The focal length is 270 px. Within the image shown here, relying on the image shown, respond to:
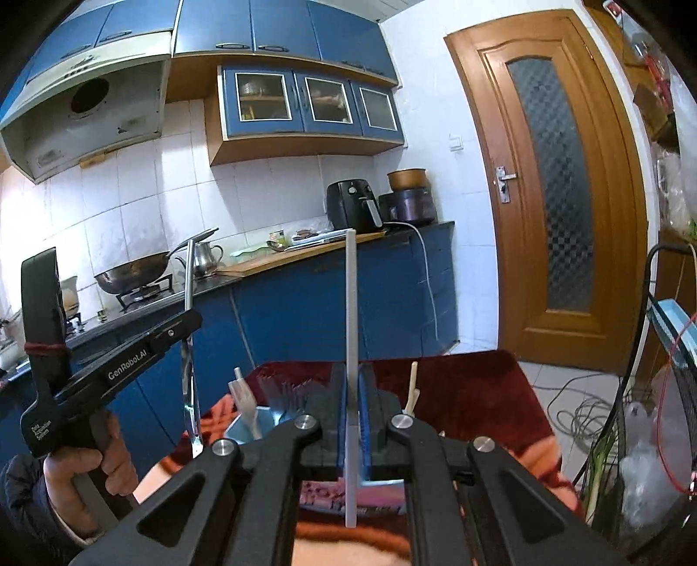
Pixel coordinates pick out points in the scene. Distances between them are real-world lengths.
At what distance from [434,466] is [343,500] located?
0.222 m

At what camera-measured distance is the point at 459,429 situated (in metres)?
0.313

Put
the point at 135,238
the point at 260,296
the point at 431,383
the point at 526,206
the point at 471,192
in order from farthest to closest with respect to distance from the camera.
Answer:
the point at 471,192, the point at 526,206, the point at 135,238, the point at 260,296, the point at 431,383

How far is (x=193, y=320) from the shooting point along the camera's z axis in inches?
7.87

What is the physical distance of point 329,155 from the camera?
57.52 inches

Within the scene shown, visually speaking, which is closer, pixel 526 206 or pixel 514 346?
pixel 526 206

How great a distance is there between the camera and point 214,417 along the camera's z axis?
422 millimetres

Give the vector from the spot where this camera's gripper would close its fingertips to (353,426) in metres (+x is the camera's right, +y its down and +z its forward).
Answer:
(0.001, 0.019, -0.020)

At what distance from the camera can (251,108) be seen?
85.6cm

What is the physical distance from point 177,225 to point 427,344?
141.9cm

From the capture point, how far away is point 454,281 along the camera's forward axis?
1542 millimetres

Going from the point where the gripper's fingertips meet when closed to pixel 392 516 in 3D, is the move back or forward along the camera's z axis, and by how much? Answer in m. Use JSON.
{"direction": "forward", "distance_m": 0.083}

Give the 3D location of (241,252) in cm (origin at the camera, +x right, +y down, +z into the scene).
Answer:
(-48.0, -22.1, 111.1)

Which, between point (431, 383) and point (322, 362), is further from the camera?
point (322, 362)

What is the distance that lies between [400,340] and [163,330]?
1.186 meters

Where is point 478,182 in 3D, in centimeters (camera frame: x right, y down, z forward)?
(69.5, -64.5, 121.5)

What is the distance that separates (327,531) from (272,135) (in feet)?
4.055

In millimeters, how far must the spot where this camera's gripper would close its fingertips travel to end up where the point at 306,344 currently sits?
826

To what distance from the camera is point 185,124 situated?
0.917 metres

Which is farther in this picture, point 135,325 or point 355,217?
point 355,217

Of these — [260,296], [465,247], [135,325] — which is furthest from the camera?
[465,247]

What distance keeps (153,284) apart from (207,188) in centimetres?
55.1

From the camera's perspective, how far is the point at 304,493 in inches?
8.81

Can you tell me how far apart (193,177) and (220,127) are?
313mm

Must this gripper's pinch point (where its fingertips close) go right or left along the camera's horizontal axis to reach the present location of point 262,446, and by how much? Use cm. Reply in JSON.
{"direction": "left", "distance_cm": 2.7}

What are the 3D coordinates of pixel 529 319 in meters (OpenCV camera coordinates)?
(0.947, 0.089, 1.171)

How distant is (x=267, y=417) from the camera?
0.282m
